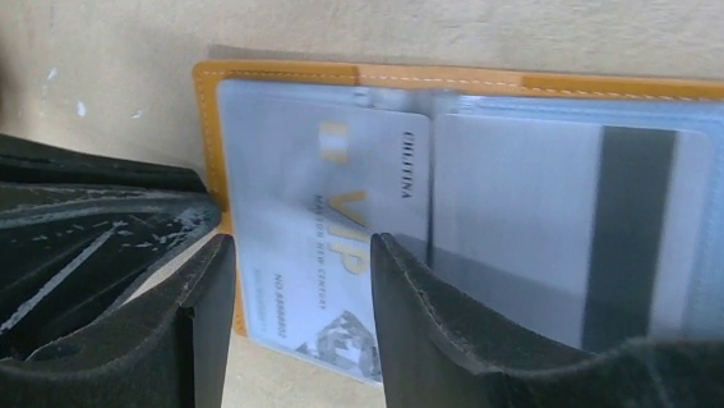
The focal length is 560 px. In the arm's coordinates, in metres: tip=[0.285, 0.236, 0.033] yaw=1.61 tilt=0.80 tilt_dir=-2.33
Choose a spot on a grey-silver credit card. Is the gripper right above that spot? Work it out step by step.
Grey-silver credit card: at (330, 157)
Where the gripper would land: (329, 226)
Gap right in the picture ≈ 0.000 m
Gap up in the picture ≈ 0.020 m
Picture right, in the arm's axes = (cos(yaw), sin(yaw)) = (cos(1.61), sin(1.61)) = (-0.039, 0.999)
Picture up, in the arm's axes = (-sin(yaw), cos(yaw)) = (-0.999, -0.039)
Move = gap right × picture right + gap up × picture up = 0.000 × (-0.039, 0.999) + 0.020 × (-0.999, -0.039) = (-0.020, -0.001) m
Target = tip + move = (0.285, 0.236) + (-0.020, -0.001) = (0.265, 0.235) m
Distance to move = √((-0.020)² + (-0.001)²) = 0.02002 m
Lined up (within 0.02 m)? 0.02002 ≥ 0.02, so no
